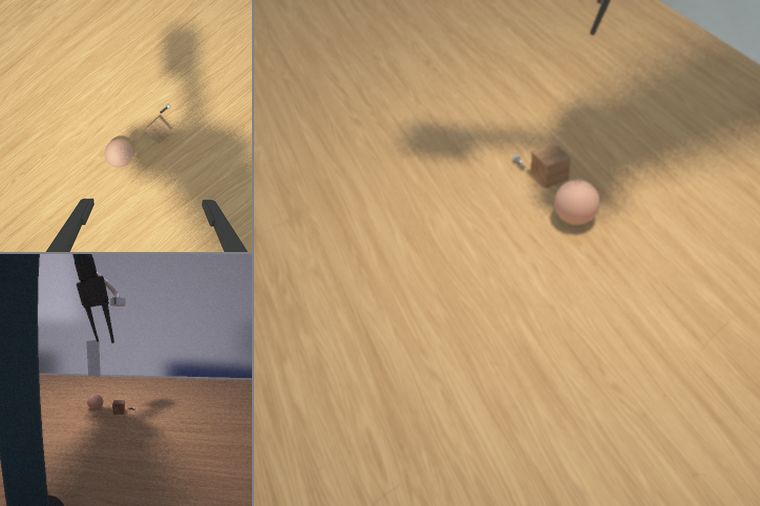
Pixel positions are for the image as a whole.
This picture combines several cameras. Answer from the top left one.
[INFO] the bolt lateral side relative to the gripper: right
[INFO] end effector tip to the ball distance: 194mm
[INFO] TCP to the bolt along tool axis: 246mm
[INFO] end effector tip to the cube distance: 206mm
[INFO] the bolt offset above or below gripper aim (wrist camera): 17mm up
